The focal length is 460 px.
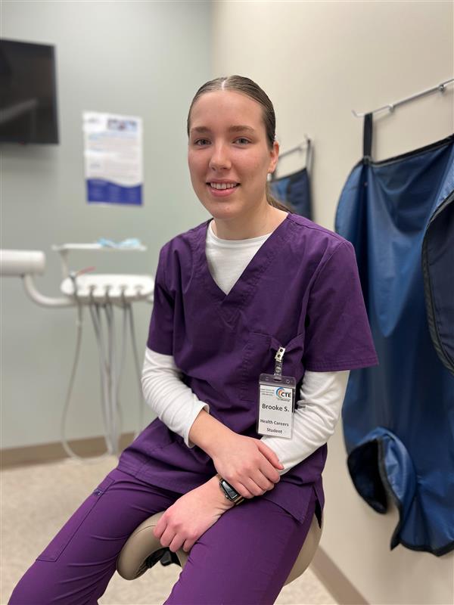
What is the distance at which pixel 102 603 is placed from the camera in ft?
4.42

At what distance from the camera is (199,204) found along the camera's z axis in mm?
2152

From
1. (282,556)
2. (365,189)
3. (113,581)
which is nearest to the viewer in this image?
(282,556)

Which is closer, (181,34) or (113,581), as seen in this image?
(113,581)

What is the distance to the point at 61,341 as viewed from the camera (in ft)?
6.71

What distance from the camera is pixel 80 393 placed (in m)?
2.11

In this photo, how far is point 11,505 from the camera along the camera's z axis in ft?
5.97

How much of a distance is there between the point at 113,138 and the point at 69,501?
153 cm

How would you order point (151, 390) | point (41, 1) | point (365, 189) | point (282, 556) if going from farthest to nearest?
point (41, 1) > point (365, 189) > point (151, 390) > point (282, 556)

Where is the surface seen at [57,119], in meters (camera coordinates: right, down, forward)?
(-0.69, -0.75, 1.87)

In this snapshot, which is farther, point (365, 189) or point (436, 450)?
point (365, 189)

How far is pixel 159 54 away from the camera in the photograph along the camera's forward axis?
6.63 feet

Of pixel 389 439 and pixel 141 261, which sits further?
pixel 141 261

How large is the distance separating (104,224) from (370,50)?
1306 millimetres

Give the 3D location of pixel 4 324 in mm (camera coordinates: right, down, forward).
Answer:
(-943, 95, 1949)

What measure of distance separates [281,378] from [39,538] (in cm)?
133

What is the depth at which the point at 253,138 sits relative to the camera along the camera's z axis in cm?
80

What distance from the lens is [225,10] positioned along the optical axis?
76.0 inches

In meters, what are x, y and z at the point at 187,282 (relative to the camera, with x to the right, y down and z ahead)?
(-0.08, -0.04, 0.93)

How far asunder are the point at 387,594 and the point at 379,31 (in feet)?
4.57

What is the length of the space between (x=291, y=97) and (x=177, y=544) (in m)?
1.34

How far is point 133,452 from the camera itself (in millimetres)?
924

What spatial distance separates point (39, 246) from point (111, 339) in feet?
1.74
